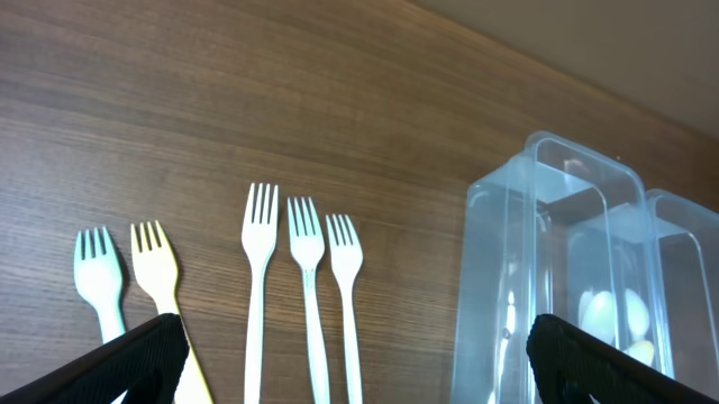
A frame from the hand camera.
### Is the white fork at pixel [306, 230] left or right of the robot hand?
Left.

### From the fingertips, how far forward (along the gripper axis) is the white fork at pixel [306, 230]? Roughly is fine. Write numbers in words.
Seven inches.

